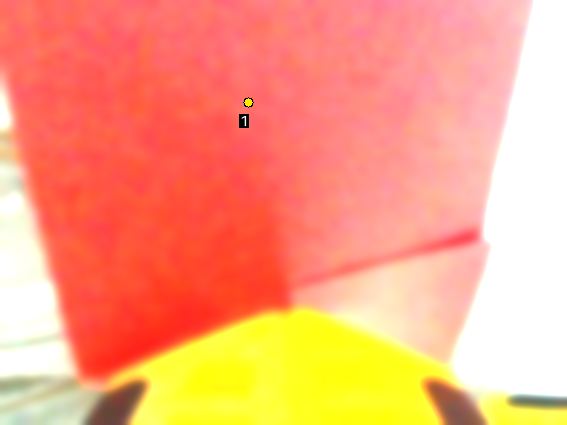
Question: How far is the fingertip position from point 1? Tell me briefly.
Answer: The gap between the jaw tips and point 1 is about 5.1 centimeters.

